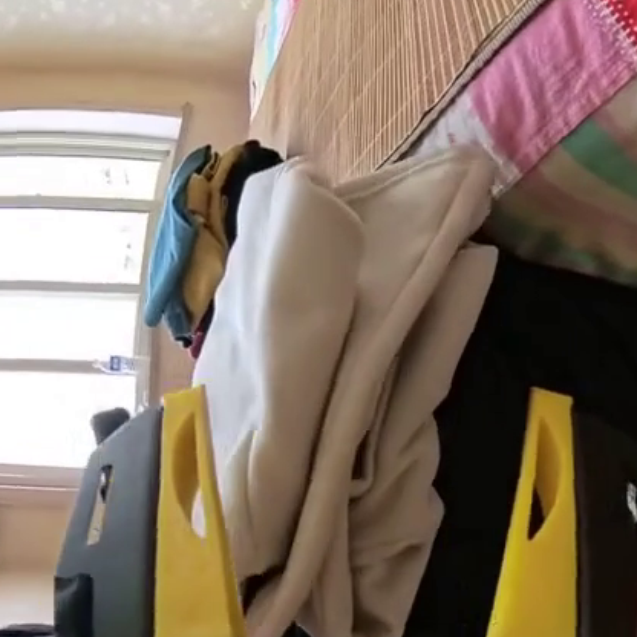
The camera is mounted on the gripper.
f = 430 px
[request] Please report how much more distance separates the camera from the surface at (55, 63) than from the surface at (519, 209). Tell me briefly.
[reply] by 1.6 meters
[request] Please report how much more distance separates the camera from the surface at (8, 565) than from the surface at (608, 149). Tell me briefly.
[reply] by 1.1 meters
[request] Please report how much more distance separates the camera from the surface at (55, 213) than from the surface at (189, 259). Tell me briefly.
[reply] by 1.3 meters
[request] What distance is the surface at (34, 256) from the camera at? Tell me briefly.
[reply] The camera is 1.9 meters from the surface at (34, 256).
[request] Could you work out the distance between the surface at (34, 256) and the surface at (189, 259)? Tell me briefly.
[reply] roughly 1.7 meters
[request] Tell me how far it is between the surface at (519, 209) and the surface at (608, 149). Tell me briefly.
[reply] approx 0.1 meters
